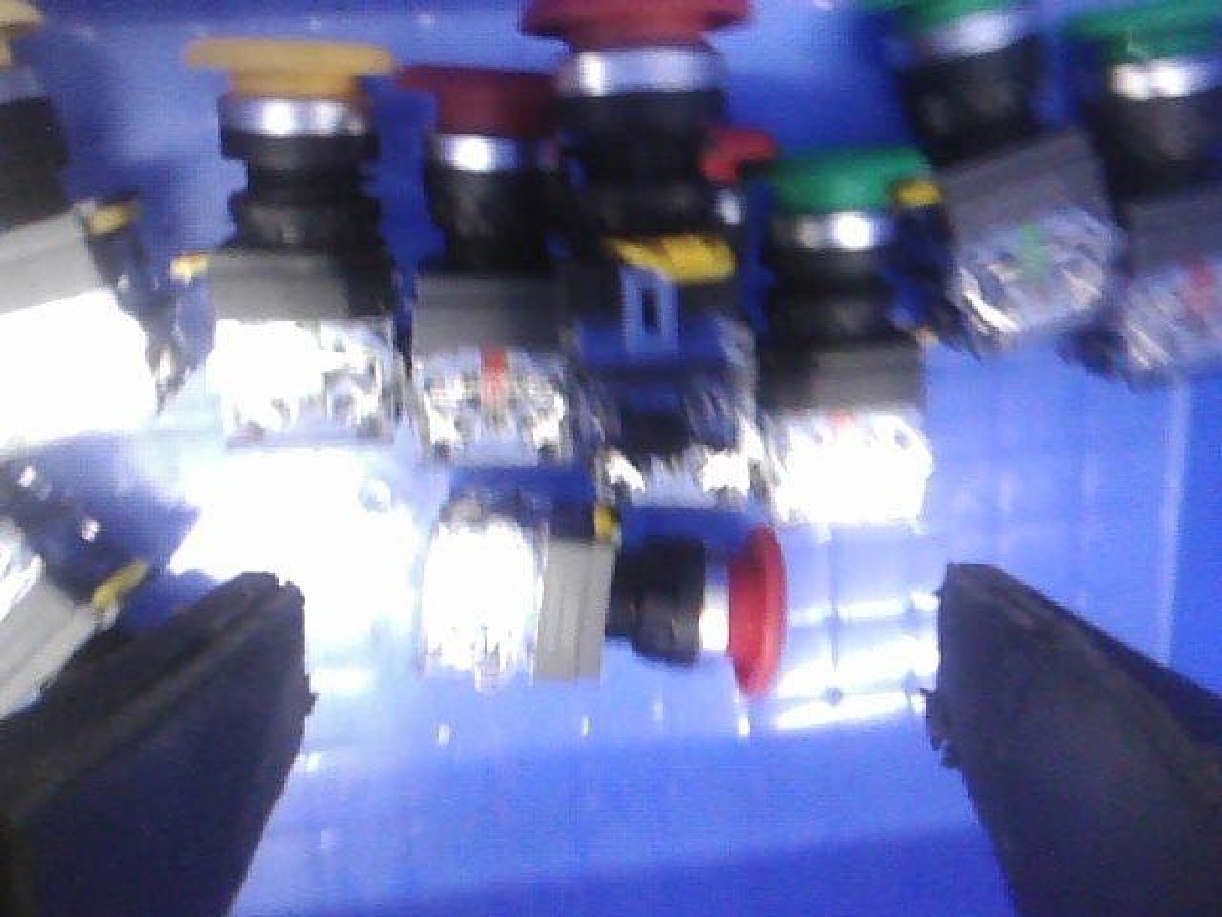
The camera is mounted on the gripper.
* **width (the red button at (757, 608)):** 1.2 cm
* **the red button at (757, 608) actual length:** 3.6 cm
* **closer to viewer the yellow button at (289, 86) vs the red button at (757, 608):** the yellow button
